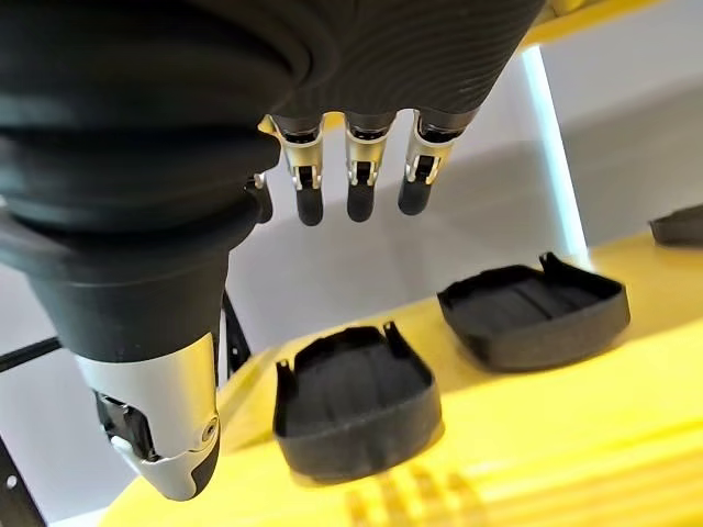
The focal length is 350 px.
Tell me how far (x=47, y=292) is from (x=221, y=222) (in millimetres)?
37

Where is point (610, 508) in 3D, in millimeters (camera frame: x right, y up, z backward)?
(159, -132, -198)

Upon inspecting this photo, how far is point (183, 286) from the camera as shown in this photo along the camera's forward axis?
3.04 inches

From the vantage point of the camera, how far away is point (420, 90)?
8.3 cm

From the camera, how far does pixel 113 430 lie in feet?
0.321

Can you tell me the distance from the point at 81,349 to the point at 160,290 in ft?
0.088

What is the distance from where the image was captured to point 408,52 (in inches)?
2.82

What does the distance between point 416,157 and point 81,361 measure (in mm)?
141

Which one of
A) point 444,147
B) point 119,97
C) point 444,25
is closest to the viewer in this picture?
point 119,97

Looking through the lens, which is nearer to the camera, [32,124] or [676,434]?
[32,124]

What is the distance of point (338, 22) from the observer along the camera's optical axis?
59mm

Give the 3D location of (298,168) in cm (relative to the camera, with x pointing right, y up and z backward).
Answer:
(-1.9, 5.8, -18.1)

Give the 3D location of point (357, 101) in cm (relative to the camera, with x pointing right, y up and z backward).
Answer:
(0.6, 4.4, -8.6)

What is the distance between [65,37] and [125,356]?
67 mm

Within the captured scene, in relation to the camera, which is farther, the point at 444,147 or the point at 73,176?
the point at 444,147

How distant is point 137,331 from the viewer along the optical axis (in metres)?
0.080

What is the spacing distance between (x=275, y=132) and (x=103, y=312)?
0.118m

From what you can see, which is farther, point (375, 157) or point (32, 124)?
point (375, 157)

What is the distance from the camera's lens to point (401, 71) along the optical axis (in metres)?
0.077

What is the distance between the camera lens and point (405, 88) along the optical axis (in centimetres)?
8.2

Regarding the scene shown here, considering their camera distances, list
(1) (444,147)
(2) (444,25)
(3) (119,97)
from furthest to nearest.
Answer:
(1) (444,147) > (2) (444,25) > (3) (119,97)

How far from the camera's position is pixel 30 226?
58mm

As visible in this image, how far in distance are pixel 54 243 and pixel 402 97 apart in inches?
3.12
